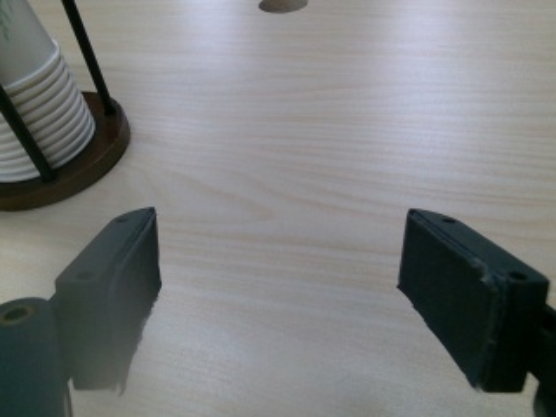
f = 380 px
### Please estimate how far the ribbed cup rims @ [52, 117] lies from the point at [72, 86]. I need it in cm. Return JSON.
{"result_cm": 2.4}

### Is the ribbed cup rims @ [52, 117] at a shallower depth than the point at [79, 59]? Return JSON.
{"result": true}

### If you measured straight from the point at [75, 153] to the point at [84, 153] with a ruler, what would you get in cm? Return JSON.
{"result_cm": 0.5}

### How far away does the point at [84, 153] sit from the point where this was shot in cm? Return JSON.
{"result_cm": 21.2}

